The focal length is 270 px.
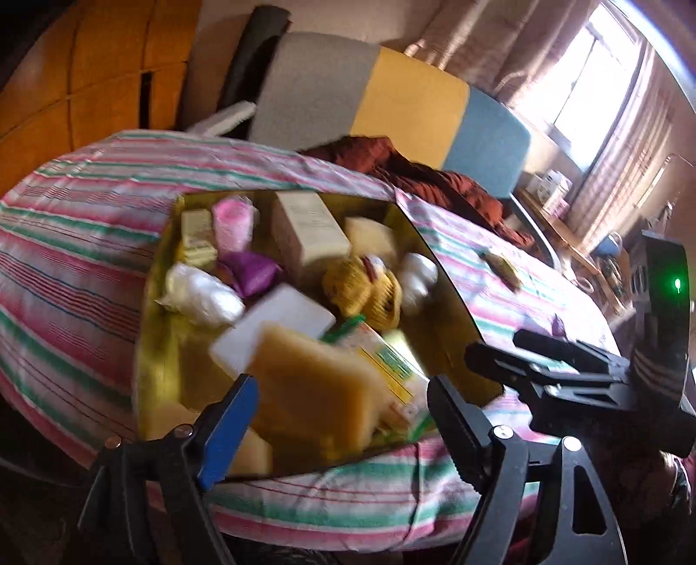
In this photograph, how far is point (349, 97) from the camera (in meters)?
0.759

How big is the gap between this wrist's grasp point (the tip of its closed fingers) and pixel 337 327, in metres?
0.114

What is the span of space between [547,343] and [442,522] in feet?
0.586

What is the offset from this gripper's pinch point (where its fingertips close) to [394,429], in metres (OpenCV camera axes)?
(0.040, 0.060, 0.054)

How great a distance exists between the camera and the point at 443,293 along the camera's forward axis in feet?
0.892

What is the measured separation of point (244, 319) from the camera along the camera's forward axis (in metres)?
0.204

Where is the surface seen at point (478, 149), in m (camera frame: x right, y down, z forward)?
(0.553, -0.628, 0.852)

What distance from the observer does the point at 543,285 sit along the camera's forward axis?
0.500 metres

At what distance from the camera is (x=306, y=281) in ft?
0.866

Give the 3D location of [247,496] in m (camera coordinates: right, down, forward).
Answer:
(-0.066, 0.135, 0.143)

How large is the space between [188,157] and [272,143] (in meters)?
0.606

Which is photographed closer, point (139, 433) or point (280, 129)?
point (139, 433)

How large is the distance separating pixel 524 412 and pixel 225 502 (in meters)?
0.321

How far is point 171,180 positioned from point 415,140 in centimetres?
87.1

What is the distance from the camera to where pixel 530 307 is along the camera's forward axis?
414mm

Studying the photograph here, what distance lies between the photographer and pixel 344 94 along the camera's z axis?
2.463 feet

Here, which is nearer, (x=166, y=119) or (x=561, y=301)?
(x=561, y=301)

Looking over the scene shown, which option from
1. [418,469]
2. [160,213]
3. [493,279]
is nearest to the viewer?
[418,469]

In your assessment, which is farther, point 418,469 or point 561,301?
point 561,301

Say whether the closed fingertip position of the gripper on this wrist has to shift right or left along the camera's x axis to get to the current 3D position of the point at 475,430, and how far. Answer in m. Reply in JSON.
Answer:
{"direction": "right", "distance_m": 0.045}

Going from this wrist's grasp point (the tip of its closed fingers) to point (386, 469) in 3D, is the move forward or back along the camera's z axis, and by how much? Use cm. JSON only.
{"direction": "forward", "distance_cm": 4.9}

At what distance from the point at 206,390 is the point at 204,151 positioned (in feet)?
1.492

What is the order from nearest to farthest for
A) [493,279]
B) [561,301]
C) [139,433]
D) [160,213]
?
[139,433], [160,213], [493,279], [561,301]

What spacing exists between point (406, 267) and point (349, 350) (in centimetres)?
11.8

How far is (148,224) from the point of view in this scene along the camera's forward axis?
26.5 centimetres

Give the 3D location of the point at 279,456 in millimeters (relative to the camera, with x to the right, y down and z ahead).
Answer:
(-44, 107, 163)

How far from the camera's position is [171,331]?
0.198m
